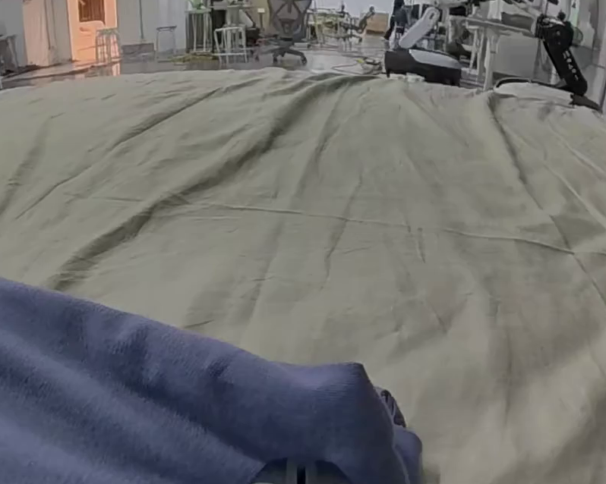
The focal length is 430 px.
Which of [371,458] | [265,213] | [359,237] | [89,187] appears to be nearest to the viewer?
[371,458]

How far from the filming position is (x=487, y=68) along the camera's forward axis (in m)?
3.865

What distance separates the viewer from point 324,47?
588.6 centimetres

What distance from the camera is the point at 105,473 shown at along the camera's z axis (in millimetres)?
107

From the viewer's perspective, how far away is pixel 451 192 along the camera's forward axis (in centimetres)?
34.3

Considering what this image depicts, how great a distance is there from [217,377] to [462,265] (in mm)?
175

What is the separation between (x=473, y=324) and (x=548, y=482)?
9.0 cm

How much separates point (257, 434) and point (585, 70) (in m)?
4.093

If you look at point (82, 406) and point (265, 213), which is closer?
point (82, 406)

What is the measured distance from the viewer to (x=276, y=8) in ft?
15.344

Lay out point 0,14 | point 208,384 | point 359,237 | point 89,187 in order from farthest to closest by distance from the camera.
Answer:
point 0,14 > point 89,187 > point 359,237 > point 208,384

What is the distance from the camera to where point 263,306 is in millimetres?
205

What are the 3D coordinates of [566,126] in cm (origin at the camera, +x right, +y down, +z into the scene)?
(46.0, -21.3, 65.5)

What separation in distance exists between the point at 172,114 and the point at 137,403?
0.504 m

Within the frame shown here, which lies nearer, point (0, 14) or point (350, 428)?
point (350, 428)

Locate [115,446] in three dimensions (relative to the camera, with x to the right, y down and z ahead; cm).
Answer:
(-5.7, 6.1, 11.3)

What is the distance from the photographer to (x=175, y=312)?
7.81 inches

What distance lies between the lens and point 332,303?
20.9cm

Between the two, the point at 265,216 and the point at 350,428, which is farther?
the point at 265,216

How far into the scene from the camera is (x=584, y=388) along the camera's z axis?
0.159m

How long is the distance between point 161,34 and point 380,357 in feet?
23.893

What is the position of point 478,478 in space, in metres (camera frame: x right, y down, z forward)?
(0.061, 0.080, 0.125)

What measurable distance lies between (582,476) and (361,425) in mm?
98
